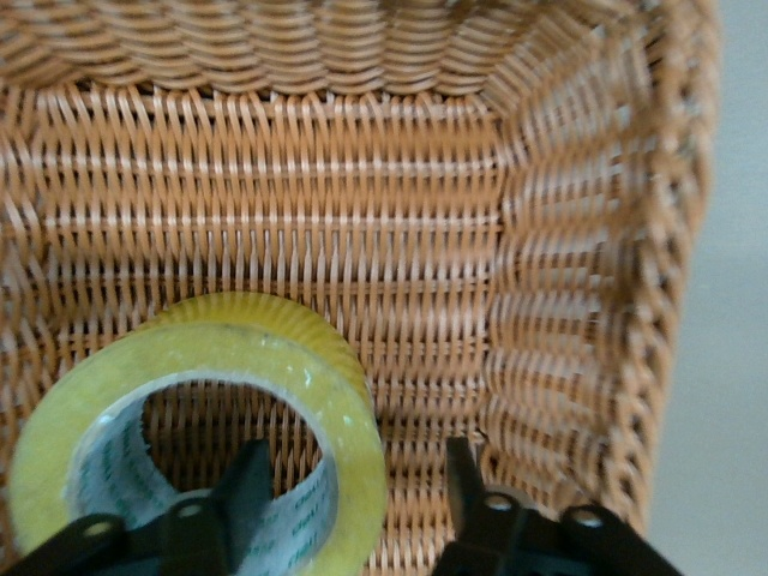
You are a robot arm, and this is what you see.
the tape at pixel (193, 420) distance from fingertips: 7.5 cm.
